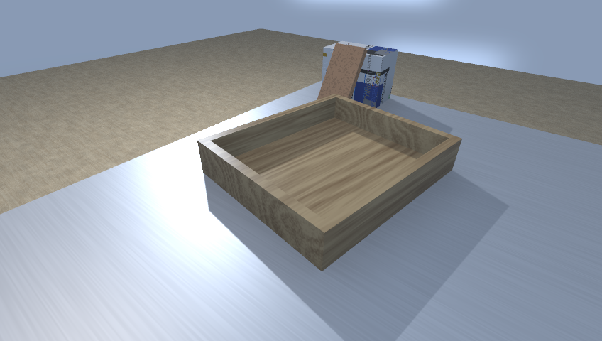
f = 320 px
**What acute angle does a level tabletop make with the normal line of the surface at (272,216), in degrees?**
0 degrees

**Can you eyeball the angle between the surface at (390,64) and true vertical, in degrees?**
0 degrees

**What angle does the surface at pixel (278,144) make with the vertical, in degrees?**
89 degrees

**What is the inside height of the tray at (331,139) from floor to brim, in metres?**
0.025 metres

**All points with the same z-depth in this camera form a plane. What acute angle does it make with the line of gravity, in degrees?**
33 degrees

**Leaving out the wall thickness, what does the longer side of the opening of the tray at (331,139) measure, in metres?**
0.162 metres

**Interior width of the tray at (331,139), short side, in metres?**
0.137 metres

